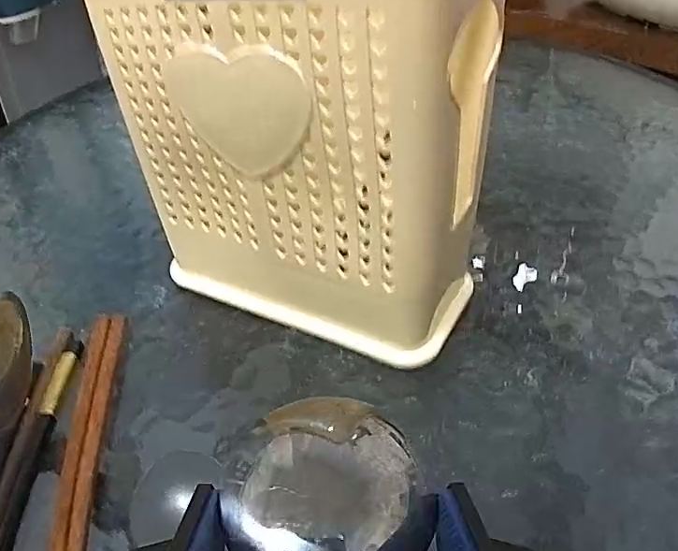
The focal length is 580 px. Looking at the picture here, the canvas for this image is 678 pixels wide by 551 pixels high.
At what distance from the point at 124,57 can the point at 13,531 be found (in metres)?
0.17

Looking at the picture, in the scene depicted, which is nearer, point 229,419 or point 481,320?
point 229,419

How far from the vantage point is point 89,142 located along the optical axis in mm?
410

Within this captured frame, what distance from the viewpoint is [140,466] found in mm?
191

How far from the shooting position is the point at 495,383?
212mm

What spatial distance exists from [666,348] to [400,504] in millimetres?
170

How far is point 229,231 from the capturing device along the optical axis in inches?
8.87

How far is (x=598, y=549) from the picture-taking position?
0.16 m

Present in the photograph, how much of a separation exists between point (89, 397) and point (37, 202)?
0.20m

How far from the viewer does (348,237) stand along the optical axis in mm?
194

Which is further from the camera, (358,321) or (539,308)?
(539,308)

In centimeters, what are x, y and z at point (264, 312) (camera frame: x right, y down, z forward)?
(-3.1, 1.5, 24.1)

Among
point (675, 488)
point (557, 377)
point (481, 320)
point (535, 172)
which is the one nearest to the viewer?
point (675, 488)

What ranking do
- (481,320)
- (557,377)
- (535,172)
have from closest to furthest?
(557,377) < (481,320) < (535,172)

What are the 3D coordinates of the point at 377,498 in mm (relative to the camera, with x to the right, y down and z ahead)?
(8, 45, 111)

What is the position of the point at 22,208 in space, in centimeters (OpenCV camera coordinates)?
(-21.0, -5.1, 34.4)

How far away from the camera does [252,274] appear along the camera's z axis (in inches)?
9.29

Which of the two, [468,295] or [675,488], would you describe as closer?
[675,488]

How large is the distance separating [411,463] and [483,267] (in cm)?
16.2

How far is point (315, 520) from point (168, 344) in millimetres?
147

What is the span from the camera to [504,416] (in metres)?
0.20

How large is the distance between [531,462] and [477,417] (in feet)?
0.09

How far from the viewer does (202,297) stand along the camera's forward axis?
0.26m
